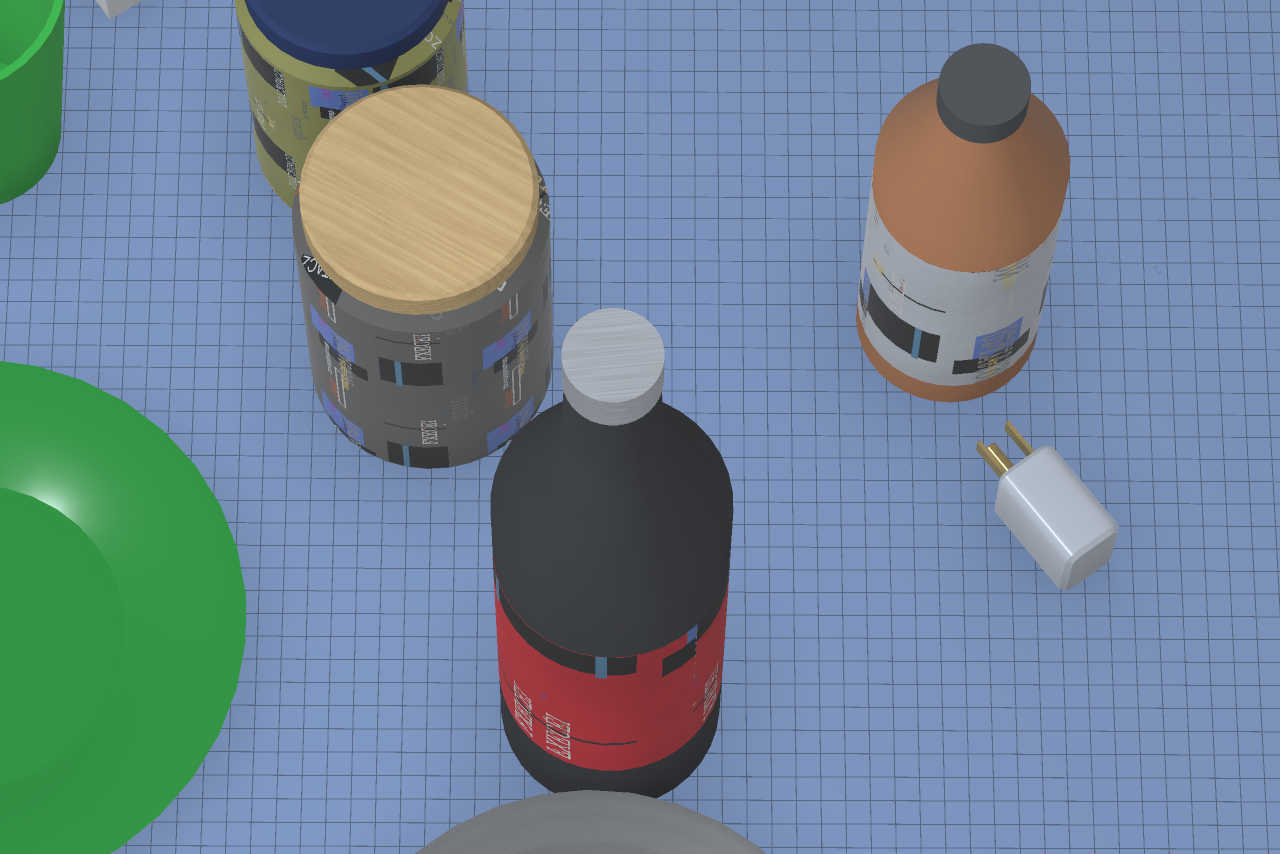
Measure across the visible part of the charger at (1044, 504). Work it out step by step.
True size: about 5.9 cm
Opposite edges: (993, 443), (1098, 568)
Size in pixels = sqrt((1098 - 993)^2 + (568 - 443)^2) = 163 px
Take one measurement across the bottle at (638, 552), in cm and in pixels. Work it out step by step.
True size: about 7.4 cm
Opposite edges: (493, 552), (730, 552)
Size in pixels = 730 - 493 = 237 px
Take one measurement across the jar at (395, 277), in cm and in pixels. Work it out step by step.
True size: about 8.4 cm
Opposite edges: (299, 281), (550, 271)
Size in pixels = sqrt((550 - 299)^2 + (281 - 271)^2) = 251 px
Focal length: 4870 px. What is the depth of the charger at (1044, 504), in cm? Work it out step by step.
Distance = focal length * true size / size in pixels = 4870 * 5.9 / 163 = 176.3 cm
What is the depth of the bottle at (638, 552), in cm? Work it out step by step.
Distance = focal length * true size / size in pixels = 4870 * 7.4 / 237 = 152.1 cm
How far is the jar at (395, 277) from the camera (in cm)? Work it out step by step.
Distance = focal length * true size / size in pixels = 4870 * 8.4 / 251 = 163.0 cm
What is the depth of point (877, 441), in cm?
173.1
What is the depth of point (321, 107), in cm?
166.5
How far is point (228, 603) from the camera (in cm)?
168.9
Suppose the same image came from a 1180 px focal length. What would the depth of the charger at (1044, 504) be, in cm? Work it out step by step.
Distance = focal length * true size / size in pixels = 1180 * 5.9 / 163 = 42.7 cm
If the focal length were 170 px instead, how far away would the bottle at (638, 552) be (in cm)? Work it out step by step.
Distance = focal length * true size / size in pixels = 170 * 7.4 / 237 = 5.3 cm
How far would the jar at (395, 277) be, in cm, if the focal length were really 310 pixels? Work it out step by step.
Distance = focal length * true size / size in pixels = 310 * 8.4 / 251 = 10.4 cm
